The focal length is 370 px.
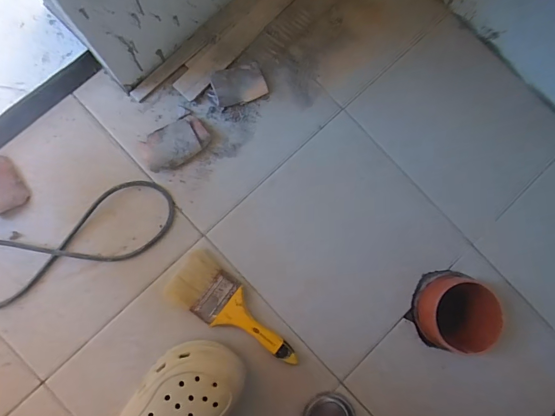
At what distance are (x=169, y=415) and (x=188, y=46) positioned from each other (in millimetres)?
516

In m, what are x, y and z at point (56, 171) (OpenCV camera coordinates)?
(-0.322, -0.053, 0.540)

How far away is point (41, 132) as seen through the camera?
545mm

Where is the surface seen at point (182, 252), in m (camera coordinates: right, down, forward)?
(-0.140, 0.066, 0.546)

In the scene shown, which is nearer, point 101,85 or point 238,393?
point 238,393

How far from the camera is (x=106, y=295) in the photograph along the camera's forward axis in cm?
53.0

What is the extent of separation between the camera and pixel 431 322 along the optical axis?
531mm

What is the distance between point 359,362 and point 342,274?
0.436 feet

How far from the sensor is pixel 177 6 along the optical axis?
493 mm

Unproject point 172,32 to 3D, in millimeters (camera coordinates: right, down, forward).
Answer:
(-149, -250, 526)

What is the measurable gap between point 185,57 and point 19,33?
0.763 ft

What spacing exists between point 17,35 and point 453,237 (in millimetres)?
705

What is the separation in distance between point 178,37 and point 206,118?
12.1 cm

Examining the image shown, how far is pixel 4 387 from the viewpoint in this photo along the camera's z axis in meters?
0.508

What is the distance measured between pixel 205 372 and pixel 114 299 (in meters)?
0.170

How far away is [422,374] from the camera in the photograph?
0.543 meters

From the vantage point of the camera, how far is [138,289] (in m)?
0.534

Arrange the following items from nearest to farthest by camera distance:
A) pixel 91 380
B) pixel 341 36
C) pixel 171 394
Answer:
pixel 171 394 → pixel 91 380 → pixel 341 36

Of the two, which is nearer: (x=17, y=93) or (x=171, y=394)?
(x=171, y=394)

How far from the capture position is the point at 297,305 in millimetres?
564

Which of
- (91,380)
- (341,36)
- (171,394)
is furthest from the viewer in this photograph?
(341,36)

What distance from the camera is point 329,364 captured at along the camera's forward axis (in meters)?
0.547

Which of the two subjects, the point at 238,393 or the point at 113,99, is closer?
the point at 238,393
